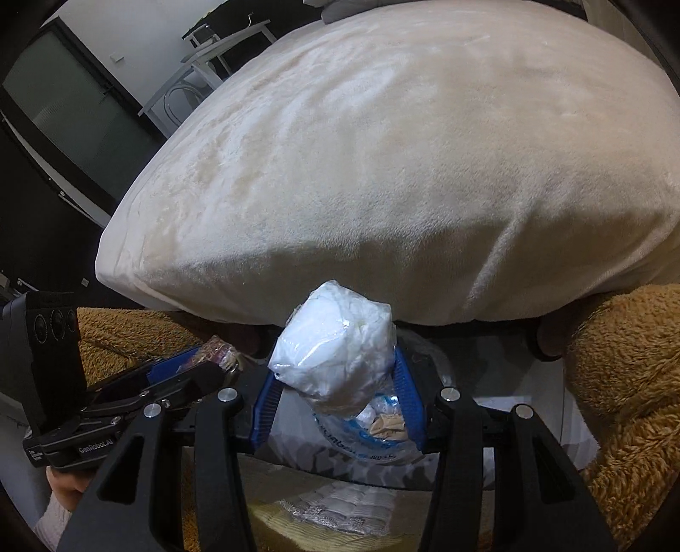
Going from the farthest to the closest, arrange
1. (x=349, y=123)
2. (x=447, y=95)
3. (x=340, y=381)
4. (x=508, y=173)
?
1. (x=349, y=123)
2. (x=447, y=95)
3. (x=508, y=173)
4. (x=340, y=381)

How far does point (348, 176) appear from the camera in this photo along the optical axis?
17.2 cm

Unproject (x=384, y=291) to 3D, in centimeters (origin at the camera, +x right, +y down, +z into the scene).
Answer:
(4.0, 0.9, 21.6)

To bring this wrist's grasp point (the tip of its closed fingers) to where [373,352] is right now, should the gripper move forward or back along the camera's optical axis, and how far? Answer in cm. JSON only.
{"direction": "back", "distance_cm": 3.6}

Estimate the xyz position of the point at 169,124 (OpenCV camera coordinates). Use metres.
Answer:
(-1.036, -0.977, 1.152)

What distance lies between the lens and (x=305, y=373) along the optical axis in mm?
87

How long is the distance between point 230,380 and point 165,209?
27.5 centimetres

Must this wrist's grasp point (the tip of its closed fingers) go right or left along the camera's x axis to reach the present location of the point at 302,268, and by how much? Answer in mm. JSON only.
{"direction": "left", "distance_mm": 28}

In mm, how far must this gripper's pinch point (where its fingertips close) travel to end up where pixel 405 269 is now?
87

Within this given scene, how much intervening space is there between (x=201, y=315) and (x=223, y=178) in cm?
21.3

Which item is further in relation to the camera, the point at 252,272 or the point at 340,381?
the point at 252,272

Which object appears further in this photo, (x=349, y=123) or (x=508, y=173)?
(x=349, y=123)

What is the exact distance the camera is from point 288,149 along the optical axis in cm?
21.0

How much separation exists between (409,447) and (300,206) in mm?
417

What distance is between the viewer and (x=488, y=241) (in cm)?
14.7

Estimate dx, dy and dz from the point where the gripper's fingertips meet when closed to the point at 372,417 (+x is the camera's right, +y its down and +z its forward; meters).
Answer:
(0.073, 0.248, 0.359)

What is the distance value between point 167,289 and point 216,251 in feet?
0.486

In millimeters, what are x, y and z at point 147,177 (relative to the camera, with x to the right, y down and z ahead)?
(-401, -220, 412)

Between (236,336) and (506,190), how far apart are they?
0.571m

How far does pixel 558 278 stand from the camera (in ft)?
0.494

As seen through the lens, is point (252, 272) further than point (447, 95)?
Yes

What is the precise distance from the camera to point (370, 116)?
0.177 metres

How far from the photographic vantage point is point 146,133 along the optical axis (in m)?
1.140

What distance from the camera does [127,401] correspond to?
0.095 m

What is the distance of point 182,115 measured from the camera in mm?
1287

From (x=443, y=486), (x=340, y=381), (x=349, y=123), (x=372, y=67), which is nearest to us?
(x=443, y=486)

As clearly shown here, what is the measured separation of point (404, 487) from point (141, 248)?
2.182ft
